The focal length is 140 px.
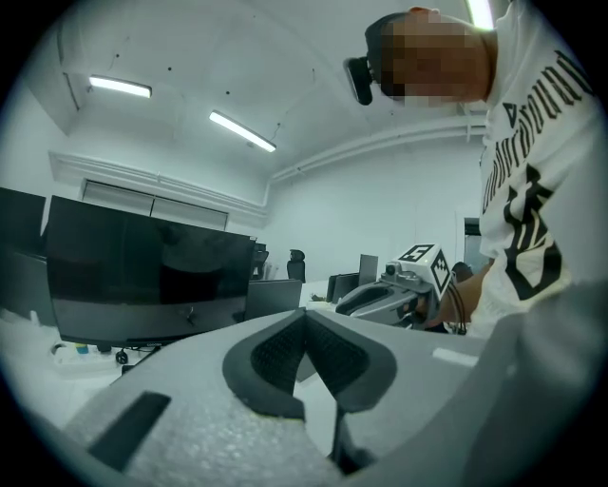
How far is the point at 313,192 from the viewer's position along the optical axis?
9.907 ft

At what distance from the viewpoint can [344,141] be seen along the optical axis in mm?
2518

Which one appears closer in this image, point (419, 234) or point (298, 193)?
point (419, 234)

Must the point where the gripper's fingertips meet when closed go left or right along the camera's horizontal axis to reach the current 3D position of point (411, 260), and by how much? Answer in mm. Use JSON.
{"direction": "right", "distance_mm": 169}

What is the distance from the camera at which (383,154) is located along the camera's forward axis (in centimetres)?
204.9

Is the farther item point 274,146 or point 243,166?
point 243,166

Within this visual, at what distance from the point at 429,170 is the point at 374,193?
913 millimetres

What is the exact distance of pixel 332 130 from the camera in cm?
229.2

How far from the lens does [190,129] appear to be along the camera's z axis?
2.10 m

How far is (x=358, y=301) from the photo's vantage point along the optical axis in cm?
20.6

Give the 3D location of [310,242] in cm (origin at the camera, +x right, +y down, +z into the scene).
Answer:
(11.4, 0.6, 290.3)

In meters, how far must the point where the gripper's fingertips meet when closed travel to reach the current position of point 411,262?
0.19

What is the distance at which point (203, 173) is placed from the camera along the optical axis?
274.3cm

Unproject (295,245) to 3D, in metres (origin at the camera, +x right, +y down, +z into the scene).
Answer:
(-0.191, 0.091, 3.163)

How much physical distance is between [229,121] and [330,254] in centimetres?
271.3

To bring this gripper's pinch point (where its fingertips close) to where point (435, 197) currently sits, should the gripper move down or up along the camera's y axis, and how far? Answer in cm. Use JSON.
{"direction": "up", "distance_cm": 65.8}

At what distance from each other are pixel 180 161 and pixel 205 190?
1028 mm

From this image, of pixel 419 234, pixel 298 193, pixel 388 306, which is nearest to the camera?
pixel 388 306

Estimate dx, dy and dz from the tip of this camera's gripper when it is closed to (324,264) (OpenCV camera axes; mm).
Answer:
(359, 375, 2504)

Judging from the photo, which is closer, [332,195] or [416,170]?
[416,170]

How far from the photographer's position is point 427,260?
0.575ft

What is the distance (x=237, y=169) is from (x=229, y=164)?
0.25m

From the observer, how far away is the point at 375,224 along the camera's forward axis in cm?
207.4

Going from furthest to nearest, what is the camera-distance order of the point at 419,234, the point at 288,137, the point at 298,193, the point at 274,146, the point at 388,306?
the point at 298,193 > the point at 288,137 > the point at 274,146 > the point at 419,234 > the point at 388,306

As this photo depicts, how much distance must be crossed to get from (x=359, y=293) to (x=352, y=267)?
7.115ft

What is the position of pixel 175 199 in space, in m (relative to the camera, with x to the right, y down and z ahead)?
(-2.907, -0.957, 2.516)

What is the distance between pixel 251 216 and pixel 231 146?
189.7 centimetres
